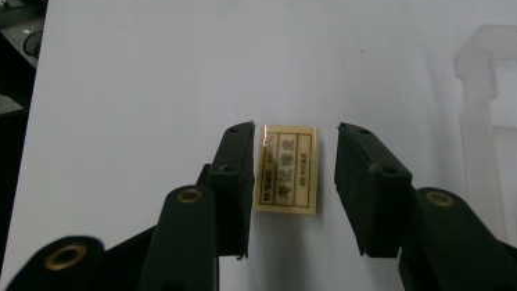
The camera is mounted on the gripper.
From one end to the other, the small cream eraser near (x=284, y=196) is roughly 3.2 cm.
To grasp the small cream eraser near (x=284, y=196), the gripper must open about 2.1 cm.
The distance from the camera to the small cream eraser near (x=284, y=196) comes out to 10.8 cm.
